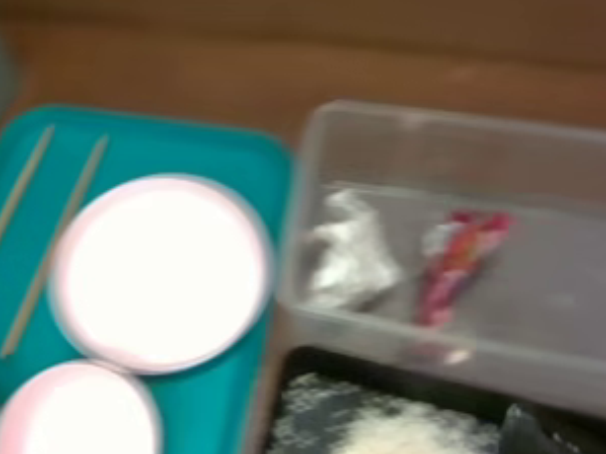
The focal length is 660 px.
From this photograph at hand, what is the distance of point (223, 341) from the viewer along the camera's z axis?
0.53 meters

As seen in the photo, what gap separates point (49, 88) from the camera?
68.5 centimetres

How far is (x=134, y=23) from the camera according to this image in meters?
0.73

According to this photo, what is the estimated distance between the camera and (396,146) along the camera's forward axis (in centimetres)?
57.0

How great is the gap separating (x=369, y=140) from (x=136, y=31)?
333 mm

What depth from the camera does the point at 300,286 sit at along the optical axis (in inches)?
20.11

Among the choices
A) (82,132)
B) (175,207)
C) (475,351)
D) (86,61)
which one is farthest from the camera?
(86,61)

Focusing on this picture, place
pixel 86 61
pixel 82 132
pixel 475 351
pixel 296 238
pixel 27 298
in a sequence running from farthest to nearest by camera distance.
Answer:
pixel 86 61 > pixel 82 132 > pixel 27 298 > pixel 296 238 > pixel 475 351

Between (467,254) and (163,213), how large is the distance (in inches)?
10.24

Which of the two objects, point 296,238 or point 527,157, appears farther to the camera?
point 527,157

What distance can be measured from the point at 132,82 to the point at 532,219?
0.41 m

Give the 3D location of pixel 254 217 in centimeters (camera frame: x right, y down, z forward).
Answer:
(-4.5, -0.8, 59.1)

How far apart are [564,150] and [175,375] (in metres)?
0.35

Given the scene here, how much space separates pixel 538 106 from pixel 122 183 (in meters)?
0.41

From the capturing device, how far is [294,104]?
0.68m

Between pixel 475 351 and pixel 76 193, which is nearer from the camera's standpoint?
pixel 475 351

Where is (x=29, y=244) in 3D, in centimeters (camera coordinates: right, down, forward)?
(-25.4, 1.7, 58.0)

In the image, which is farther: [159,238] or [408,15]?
[408,15]

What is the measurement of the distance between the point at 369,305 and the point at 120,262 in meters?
0.21

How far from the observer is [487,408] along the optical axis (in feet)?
1.67

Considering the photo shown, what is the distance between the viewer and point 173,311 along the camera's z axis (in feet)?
1.79

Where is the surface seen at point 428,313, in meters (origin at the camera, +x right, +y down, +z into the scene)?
(0.094, 0.066, 0.541)

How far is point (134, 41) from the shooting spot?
0.72 m
